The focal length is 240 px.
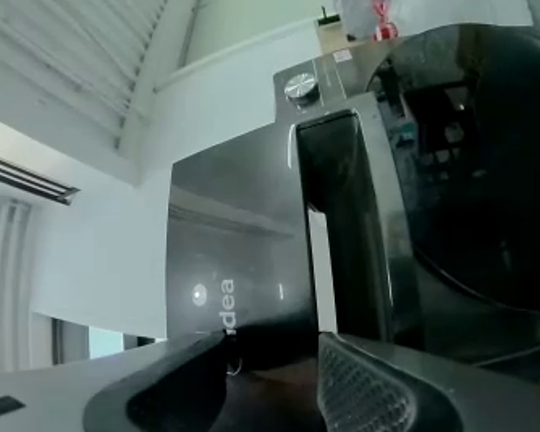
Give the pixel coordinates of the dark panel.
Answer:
(265, 364)

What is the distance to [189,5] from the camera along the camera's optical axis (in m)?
3.016

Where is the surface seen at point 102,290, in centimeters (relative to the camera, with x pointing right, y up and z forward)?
(-145.0, -64.2, 184.2)

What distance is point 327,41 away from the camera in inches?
62.06

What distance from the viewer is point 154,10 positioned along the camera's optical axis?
103.33 inches

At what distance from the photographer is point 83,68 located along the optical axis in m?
1.710

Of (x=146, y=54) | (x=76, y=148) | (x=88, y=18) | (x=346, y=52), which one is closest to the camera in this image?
(x=346, y=52)

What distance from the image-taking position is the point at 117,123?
2094 mm

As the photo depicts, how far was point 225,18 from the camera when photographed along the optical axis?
8.642 ft

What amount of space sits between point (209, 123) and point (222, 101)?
22.2 centimetres

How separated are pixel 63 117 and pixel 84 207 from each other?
1.032m

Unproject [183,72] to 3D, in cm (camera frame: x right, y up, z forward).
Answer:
(-87.3, 144.6, 218.6)

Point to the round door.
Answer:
(535,194)

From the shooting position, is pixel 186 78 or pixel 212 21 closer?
pixel 186 78

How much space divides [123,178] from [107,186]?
20.1 centimetres

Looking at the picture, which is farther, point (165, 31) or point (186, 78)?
point (165, 31)

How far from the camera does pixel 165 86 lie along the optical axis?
2272 millimetres

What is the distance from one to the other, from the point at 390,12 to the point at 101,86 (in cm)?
245.2

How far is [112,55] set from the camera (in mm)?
2020
